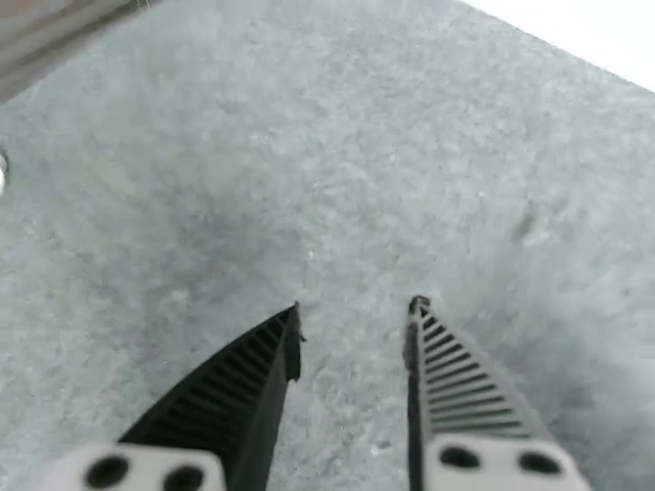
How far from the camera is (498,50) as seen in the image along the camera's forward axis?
432 millimetres

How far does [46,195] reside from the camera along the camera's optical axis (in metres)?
0.345

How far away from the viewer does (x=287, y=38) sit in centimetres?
43.8

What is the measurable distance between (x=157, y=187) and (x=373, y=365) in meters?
0.207

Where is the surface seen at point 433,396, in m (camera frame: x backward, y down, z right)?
(-0.091, 0.029, 0.021)

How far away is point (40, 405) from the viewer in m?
0.271

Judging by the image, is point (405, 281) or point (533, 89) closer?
point (405, 281)

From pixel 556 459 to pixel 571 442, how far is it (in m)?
0.230

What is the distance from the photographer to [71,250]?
323 millimetres

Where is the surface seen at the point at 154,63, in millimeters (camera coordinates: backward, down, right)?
(-418, -165, -156)

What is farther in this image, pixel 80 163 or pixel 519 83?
pixel 519 83

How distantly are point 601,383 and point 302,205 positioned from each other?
22.7 centimetres

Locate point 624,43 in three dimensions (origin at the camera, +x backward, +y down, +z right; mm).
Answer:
(-401, -177, 259)

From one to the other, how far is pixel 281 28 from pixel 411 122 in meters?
0.166

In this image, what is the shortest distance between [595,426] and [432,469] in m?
0.252

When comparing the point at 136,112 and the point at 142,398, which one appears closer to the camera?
the point at 142,398

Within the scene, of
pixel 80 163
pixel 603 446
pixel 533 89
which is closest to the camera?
pixel 603 446

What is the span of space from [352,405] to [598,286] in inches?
7.32

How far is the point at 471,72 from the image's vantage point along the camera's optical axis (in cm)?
41.8

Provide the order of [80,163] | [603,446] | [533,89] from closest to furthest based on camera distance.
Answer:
1. [603,446]
2. [80,163]
3. [533,89]

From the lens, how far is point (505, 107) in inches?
15.61

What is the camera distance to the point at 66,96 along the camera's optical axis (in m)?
0.396

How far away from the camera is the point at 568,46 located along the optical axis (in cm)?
43.3
